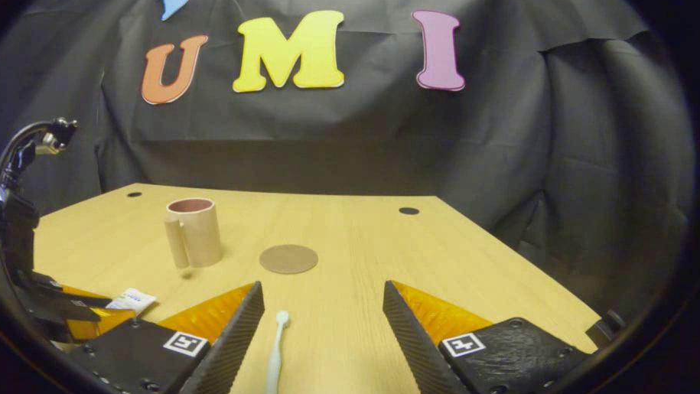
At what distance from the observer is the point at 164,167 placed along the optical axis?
68.5 centimetres

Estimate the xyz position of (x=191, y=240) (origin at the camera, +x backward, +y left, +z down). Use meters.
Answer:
(-0.283, 0.215, 0.073)

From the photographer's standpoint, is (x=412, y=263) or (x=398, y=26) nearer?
(x=412, y=263)

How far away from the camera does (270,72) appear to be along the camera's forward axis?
2.037ft

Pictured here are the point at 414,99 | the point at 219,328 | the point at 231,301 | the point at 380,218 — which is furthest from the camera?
the point at 414,99

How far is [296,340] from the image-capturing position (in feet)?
0.656

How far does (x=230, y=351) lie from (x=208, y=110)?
0.792m

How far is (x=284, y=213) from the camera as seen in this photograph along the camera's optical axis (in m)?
0.542

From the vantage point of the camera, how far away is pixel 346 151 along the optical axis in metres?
0.678

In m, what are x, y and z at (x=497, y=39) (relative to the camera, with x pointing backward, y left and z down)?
(-0.537, -0.518, -0.571)

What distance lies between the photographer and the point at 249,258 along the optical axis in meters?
0.344

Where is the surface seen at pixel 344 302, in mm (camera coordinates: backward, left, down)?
(-266, 4, 142)

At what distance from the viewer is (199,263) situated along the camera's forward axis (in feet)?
0.970

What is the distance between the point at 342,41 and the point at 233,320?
767mm

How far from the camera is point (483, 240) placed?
41.9cm

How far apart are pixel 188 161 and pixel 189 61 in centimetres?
42.9

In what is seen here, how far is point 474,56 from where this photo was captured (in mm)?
565

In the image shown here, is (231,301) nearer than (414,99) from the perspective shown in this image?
Yes

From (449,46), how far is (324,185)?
61.6 cm

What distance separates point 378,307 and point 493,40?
890 millimetres

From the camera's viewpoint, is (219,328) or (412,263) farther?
(412,263)

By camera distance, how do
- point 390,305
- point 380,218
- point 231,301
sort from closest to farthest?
point 231,301
point 390,305
point 380,218

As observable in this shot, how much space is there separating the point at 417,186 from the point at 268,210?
42.8 cm
